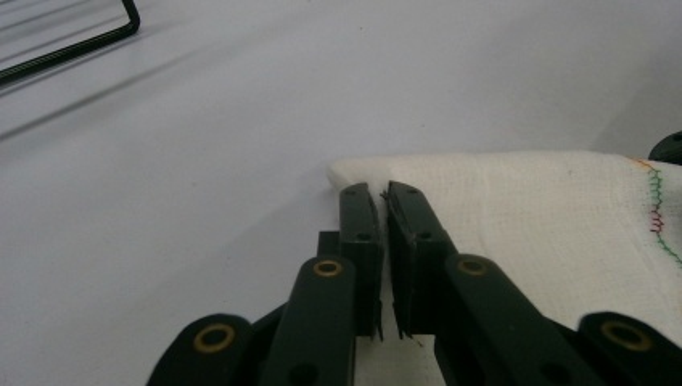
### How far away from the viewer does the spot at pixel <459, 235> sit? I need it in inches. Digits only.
4.0

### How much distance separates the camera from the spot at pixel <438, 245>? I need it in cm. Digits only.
7.3

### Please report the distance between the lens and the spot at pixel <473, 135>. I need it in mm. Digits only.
146

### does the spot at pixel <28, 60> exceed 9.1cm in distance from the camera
Yes

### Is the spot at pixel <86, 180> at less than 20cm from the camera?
Yes

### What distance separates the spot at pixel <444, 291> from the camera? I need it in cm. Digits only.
6.9

